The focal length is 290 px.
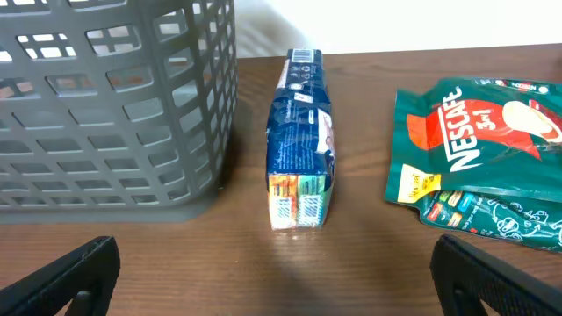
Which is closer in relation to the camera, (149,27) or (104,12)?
(104,12)

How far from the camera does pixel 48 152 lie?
20.4 cm

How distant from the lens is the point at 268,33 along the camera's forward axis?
570 millimetres

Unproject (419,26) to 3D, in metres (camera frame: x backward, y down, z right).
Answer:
(-0.548, -0.252, 0.273)

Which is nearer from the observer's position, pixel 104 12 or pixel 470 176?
pixel 104 12

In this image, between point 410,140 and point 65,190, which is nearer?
point 65,190

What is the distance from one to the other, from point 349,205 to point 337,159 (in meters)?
0.07

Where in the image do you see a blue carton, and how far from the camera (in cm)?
(300, 149), 25.0 cm

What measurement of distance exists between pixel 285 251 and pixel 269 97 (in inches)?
10.88

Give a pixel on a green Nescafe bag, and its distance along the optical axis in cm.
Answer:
[483, 167], 24.1 cm

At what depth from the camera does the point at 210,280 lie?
242 millimetres

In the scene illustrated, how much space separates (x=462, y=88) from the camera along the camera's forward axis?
328mm

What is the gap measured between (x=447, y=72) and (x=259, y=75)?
33.4 cm

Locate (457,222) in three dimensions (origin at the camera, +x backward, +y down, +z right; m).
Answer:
(-0.251, 0.059, 0.160)

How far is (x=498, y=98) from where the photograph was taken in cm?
29.5

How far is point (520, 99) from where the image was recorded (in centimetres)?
29.3

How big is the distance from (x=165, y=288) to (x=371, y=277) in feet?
0.57

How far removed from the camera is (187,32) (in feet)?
0.56

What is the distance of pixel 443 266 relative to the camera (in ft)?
0.29
